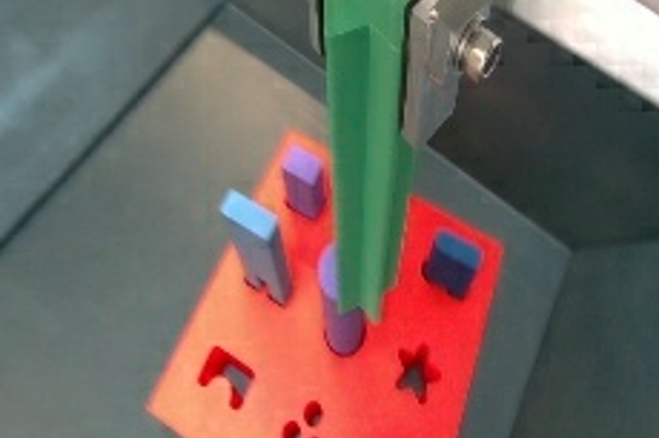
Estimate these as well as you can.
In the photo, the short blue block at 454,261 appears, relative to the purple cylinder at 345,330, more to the right.
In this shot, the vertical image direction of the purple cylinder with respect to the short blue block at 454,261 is down.
